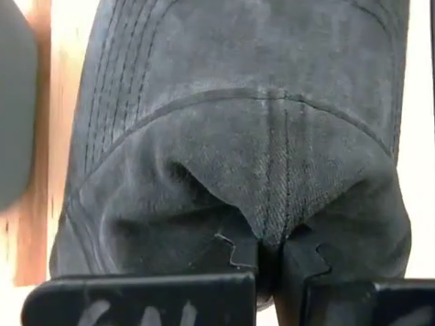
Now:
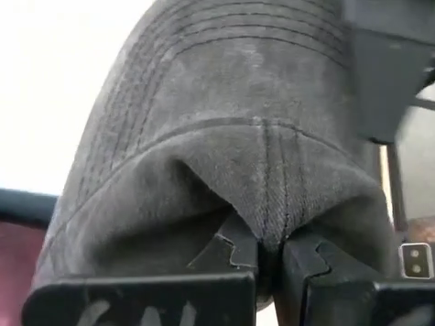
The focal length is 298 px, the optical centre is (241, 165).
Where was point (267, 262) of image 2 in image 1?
on the gripper
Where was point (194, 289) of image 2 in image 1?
on the gripper
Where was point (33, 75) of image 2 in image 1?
out of view
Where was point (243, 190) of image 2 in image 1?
moved
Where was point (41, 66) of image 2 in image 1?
out of view
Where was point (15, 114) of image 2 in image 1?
out of view
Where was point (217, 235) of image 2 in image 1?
on the gripper
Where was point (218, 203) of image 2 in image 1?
moved
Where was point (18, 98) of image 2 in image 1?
out of view
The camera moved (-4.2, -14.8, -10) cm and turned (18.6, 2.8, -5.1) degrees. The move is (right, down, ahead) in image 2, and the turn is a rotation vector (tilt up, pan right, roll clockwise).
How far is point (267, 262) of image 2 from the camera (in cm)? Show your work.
Match in image 1: it moves with the camera, so can't triangulate
Depth ≈ 8.0 cm
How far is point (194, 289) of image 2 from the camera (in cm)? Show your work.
Match in image 1: it moves with the camera, so can't triangulate
Depth ≈ 3.5 cm
